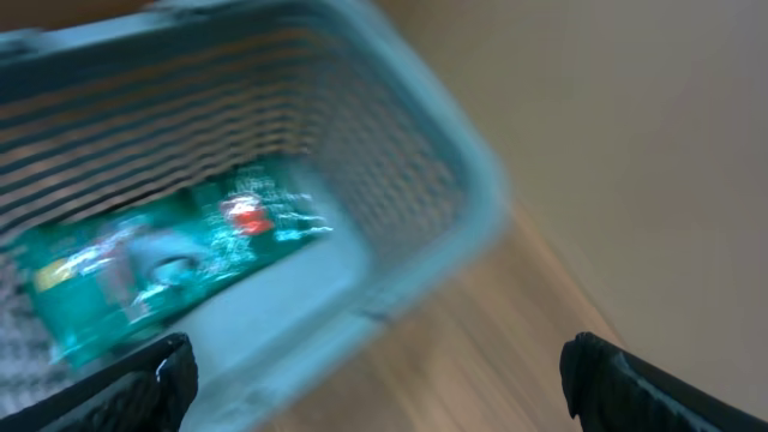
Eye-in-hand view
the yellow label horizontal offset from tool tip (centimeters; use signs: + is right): -33.2
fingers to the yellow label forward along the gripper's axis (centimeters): 25.1
